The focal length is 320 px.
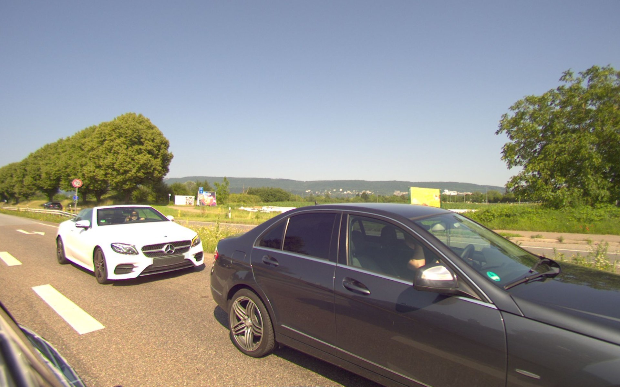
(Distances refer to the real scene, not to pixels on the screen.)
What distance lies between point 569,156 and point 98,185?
6633 cm

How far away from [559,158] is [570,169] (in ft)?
5.02

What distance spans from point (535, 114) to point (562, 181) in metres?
5.58

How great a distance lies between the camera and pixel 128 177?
50.2m

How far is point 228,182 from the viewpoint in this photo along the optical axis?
7195cm

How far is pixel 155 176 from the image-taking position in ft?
178

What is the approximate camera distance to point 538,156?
22218 millimetres

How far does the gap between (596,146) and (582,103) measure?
9.31 feet

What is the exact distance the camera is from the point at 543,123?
855 inches

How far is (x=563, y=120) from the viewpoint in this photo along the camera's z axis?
69.9ft

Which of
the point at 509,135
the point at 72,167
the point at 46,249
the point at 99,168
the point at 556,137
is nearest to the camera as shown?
the point at 46,249

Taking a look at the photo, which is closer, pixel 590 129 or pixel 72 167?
pixel 590 129

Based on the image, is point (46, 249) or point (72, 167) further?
point (72, 167)

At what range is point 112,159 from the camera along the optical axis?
5021 centimetres

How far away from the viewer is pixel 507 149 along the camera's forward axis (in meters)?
27.0

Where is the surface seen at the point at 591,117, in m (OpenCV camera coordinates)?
(18.20, -4.66, 20.47)

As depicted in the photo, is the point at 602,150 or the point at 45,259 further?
the point at 602,150

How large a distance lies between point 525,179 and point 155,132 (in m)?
53.9

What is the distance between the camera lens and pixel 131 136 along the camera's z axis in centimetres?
5251

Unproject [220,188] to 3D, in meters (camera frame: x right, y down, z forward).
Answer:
(-18.82, -0.80, 71.35)

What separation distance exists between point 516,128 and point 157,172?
52.1 metres

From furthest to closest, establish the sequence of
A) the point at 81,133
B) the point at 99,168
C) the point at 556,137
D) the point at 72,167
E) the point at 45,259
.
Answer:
the point at 81,133
the point at 72,167
the point at 99,168
the point at 556,137
the point at 45,259

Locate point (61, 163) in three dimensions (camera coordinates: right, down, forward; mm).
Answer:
(-46692, -5329, 61702)
